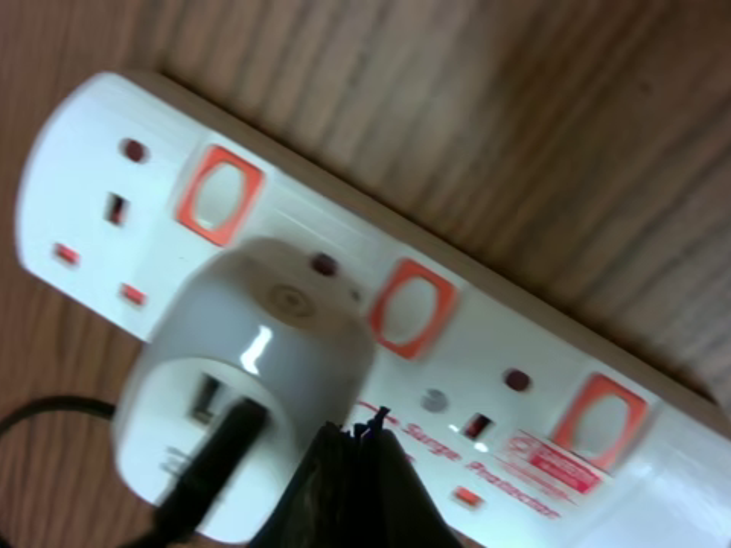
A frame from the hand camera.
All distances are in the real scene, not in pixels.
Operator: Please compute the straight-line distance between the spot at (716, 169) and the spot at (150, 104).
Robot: The distance of the spot at (716, 169) from the spot at (150, 104) is about 13.6 cm.
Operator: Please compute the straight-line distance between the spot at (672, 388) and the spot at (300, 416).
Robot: The distance of the spot at (672, 388) from the spot at (300, 416) is about 9.8 cm.
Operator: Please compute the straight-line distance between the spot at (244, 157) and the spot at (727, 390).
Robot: The distance of the spot at (244, 157) from the spot at (727, 390) is about 14.3 cm.
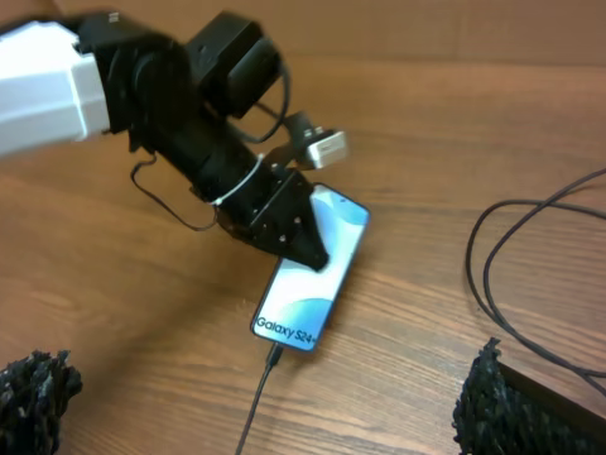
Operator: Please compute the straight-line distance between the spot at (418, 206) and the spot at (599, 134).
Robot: The distance of the spot at (418, 206) from the spot at (599, 134) is about 23.8 cm.
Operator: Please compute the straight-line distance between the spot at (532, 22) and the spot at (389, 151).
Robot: The distance of the spot at (532, 22) from the spot at (389, 151) is about 24.9 cm.
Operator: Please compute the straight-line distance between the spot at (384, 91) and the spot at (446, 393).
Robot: The distance of the spot at (384, 91) from the spot at (446, 393) is about 43.9 cm.
